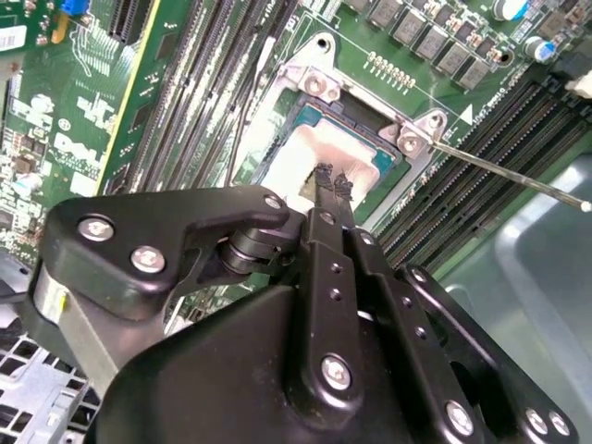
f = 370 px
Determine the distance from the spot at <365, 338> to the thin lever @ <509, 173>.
6.9 cm
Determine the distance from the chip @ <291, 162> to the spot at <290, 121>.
1.7 cm
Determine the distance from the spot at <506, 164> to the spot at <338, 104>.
7.8 cm
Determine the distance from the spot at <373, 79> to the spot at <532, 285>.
10.9 cm
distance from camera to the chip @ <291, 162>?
15.9 cm
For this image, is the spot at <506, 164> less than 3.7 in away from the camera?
no
